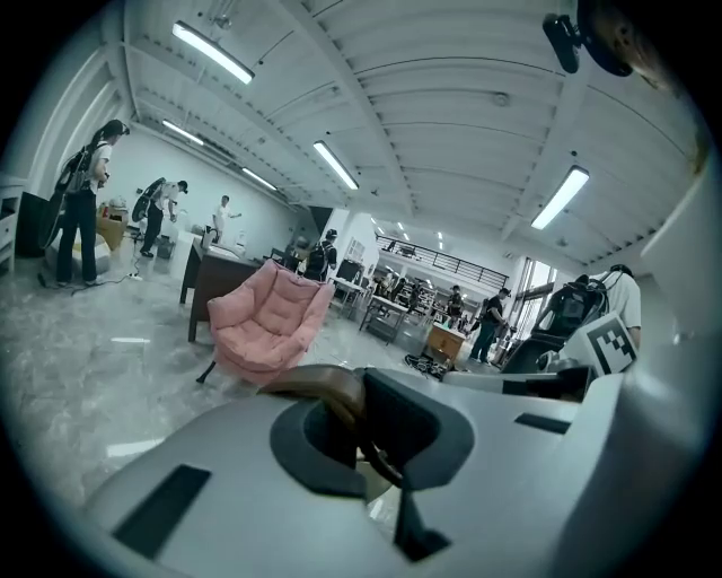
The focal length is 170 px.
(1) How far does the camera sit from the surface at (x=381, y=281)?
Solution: 4.321 metres
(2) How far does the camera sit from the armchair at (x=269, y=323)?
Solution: 1.127 metres
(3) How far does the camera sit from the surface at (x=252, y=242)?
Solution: 4.578 metres
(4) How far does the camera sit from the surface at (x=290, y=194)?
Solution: 4.453 metres
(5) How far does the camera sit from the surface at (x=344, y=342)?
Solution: 2.479 metres
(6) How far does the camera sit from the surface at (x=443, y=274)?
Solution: 4.416 metres
